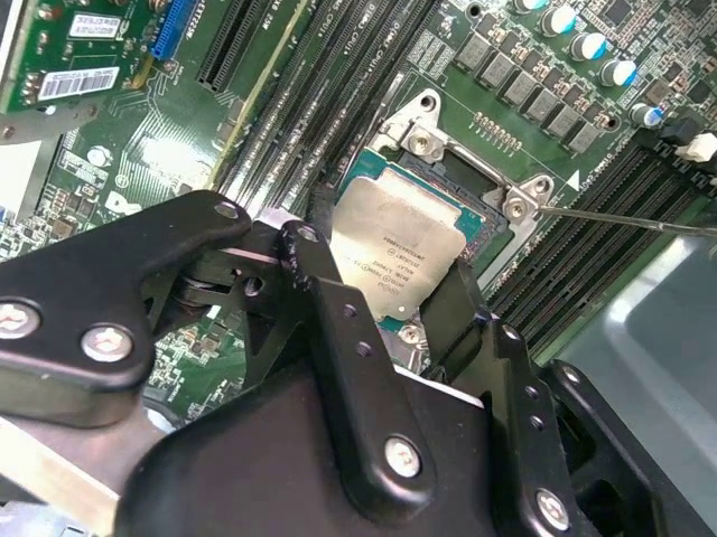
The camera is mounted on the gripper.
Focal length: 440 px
Depth to the surface at (x=645, y=265), please. Round it.
Answer:
19 centimetres.
25 centimetres — is the cpu at (x=408, y=241) closer than that to the camera?
Answer:
Yes.
Could you estimate how much farther the surface at (x=495, y=50) is from the camera than the expansion card at (x=77, y=68)? Round it.
Answer:
4 centimetres.
Calculate the distance from the cpu at (x=408, y=241) to the expansion card at (x=77, y=68). Round it.
Answer:
10 centimetres.
Give me the depth of the surface at (x=473, y=291). Round it.
Answer:
13 centimetres.
In the actual world, the surface at (x=645, y=265) is how far from the surface at (x=495, y=50)? Round it.
Answer:
11 centimetres.
